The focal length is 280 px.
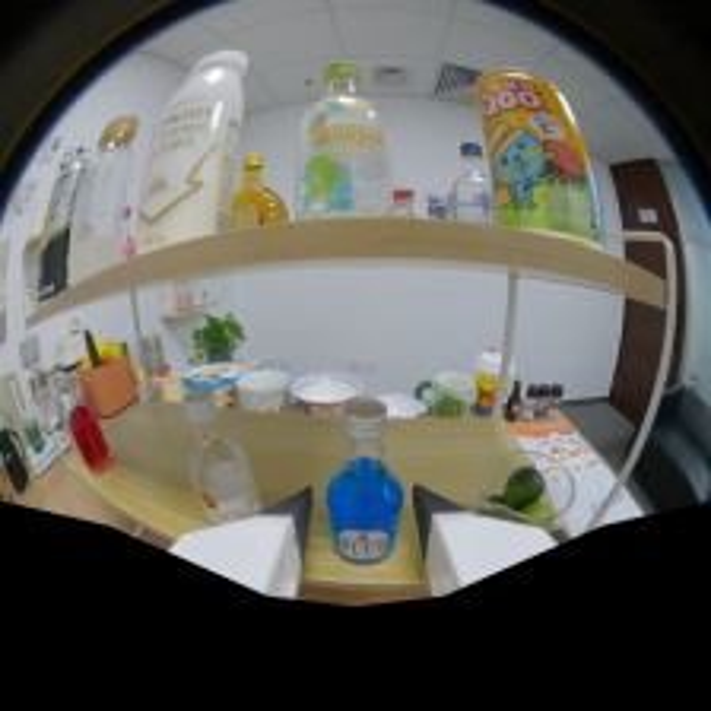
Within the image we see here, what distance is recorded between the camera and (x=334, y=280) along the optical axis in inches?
74.05

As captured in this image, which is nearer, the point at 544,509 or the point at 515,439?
the point at 544,509

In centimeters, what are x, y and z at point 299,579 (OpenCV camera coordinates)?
(-3.2, 13.0, 12.0)

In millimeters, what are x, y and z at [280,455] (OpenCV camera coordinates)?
(-68, 89, 234)

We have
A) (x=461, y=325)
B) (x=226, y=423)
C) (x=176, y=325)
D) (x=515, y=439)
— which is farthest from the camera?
(x=461, y=325)

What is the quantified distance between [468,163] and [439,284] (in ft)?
5.794

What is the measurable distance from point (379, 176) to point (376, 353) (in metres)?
1.934

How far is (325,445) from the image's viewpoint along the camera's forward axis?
0.821ft

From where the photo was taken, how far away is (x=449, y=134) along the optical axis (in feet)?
4.760

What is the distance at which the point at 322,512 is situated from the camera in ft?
0.563

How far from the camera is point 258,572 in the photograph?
0.181ft

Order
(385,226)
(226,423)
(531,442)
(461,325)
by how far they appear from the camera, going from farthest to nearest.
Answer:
1. (461,325)
2. (531,442)
3. (226,423)
4. (385,226)

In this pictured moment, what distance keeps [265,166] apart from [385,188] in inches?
86.68

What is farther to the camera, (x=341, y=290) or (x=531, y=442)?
(x=341, y=290)

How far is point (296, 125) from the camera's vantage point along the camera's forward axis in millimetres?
1522

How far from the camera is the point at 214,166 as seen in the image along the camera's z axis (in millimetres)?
90

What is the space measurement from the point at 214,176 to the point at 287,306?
194.5 centimetres

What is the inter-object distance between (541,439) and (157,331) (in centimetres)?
160.4

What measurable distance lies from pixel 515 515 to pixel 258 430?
25.1cm

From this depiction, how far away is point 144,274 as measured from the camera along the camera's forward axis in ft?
0.241

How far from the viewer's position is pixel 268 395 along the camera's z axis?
0.535 m

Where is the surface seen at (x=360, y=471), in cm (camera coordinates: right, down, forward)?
(0.2, 5.3, 12.2)

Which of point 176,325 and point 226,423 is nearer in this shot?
point 226,423
